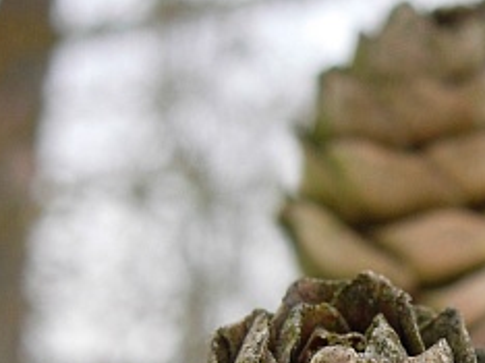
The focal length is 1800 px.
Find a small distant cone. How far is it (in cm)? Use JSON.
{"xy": [428, 166], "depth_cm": 13.2}
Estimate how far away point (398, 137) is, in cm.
13.2
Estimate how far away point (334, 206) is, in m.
0.134
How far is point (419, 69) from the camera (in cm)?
13.2
